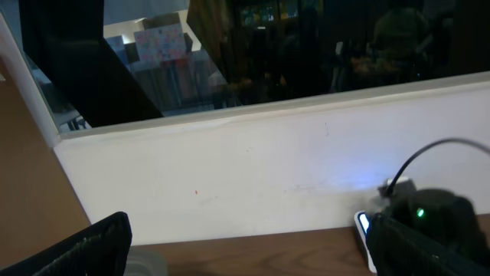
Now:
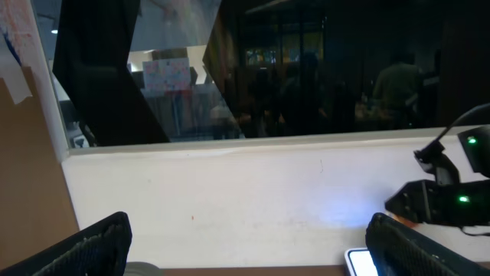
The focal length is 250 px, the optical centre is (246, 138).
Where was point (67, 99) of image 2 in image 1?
[47, 80]
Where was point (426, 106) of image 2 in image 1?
[439, 54]
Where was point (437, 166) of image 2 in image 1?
moved
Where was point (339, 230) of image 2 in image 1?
[347, 192]
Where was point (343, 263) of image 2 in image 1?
[353, 225]
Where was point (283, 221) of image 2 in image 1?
[289, 188]
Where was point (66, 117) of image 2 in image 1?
[50, 99]
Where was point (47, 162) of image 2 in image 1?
[38, 149]
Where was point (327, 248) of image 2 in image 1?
[336, 211]
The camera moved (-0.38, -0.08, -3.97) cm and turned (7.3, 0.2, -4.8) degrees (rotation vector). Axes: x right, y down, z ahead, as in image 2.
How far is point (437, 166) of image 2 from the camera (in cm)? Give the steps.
Same point in image 1: it moved, so can't triangulate
Depth by eye ≈ 41.7 cm
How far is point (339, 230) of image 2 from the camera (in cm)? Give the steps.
Same point in image 1: (347, 192)
Lens distortion: small
Without the rotation = (347, 192) rotated by (-7.3, -0.2, 4.8) degrees = (343, 235)
Parallax in y = 235 − 230 = 5 px, too small to triangulate
Depth by eye ≈ 68.1 cm
